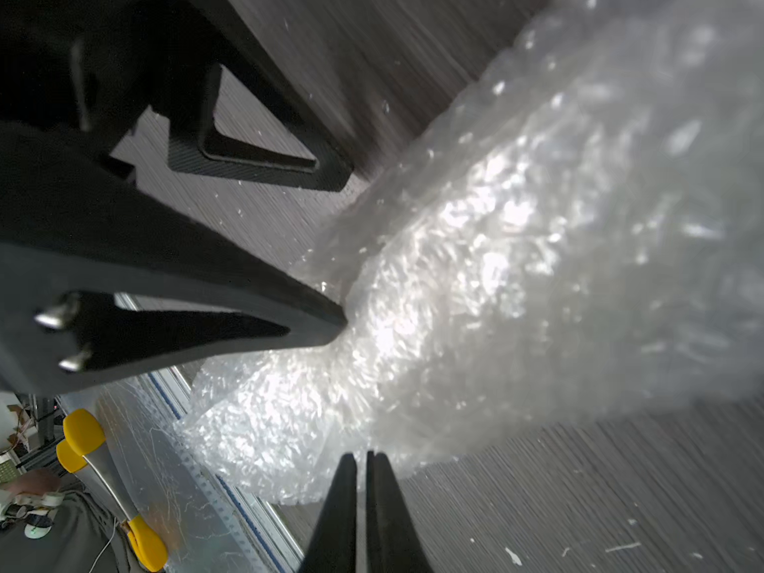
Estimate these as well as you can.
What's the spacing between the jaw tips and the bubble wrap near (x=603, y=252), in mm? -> 77
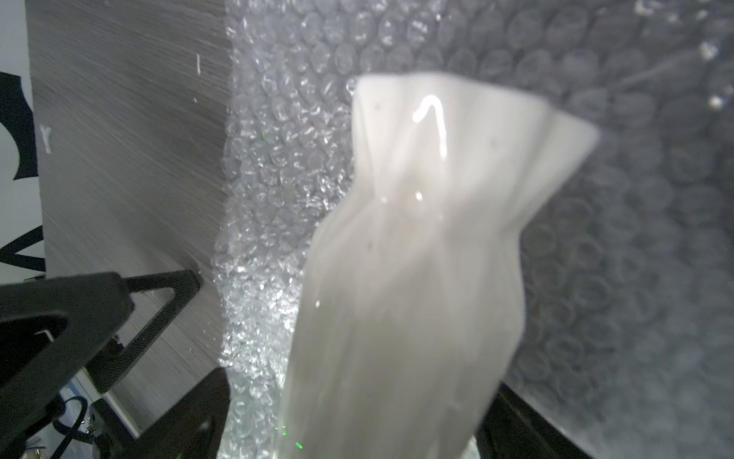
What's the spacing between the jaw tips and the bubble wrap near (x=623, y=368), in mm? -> 85
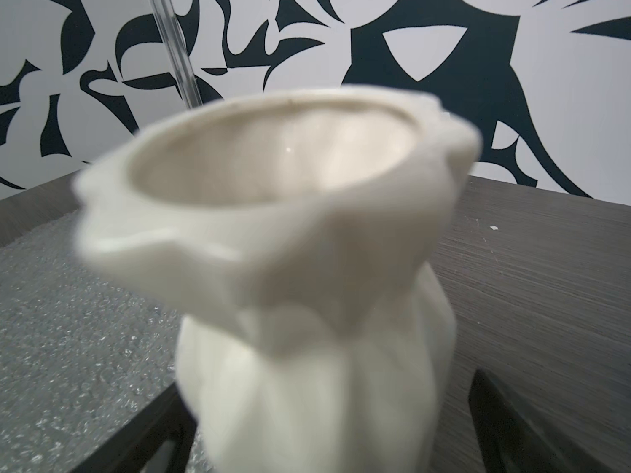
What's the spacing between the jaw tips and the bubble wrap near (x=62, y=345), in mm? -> 276
